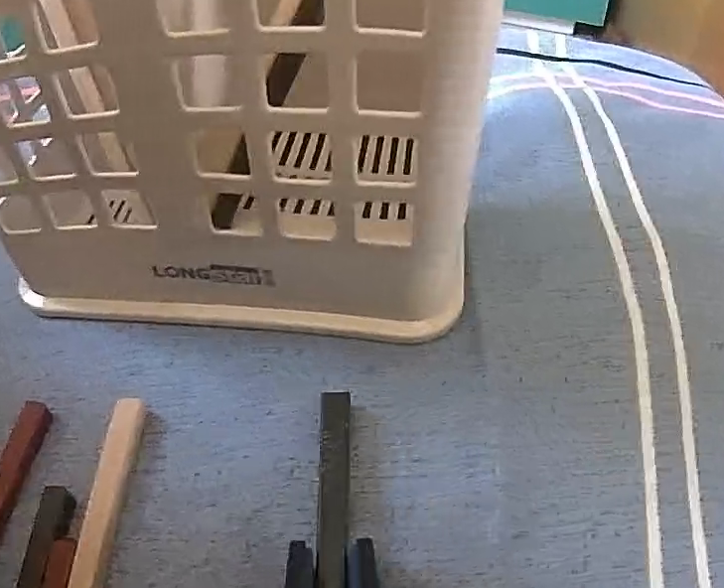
Prompt: Does the gap between the lens and the black stick at (334, 457) exceed 7 cm? Answer in JSON.
Response: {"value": true}

Prompt: Does the gap between the lens and pixel (600, 95) exceed 50 cm? Answer in JSON.
Response: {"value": false}

Prompt: Does the gap between the lens and the basket at (185, 60) exceed 30 cm? Answer in JSON.
Response: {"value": false}

Prompt: Does the gap between the lens and pixel (206, 585) exceed 30 cm? Answer in JSON.
Response: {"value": false}

Prompt: Does the gap between the lens and pixel (590, 20) exceed 200 cm? Answer in JSON.
Response: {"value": false}

Prompt: Does the gap between the lens and pixel (435, 251) exceed 20 cm? Answer in JSON.
Response: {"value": false}

Prompt: Which of pixel (713, 136) and pixel (417, 506) is the camera farther from? Answer in JSON.
Response: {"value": "pixel (713, 136)"}

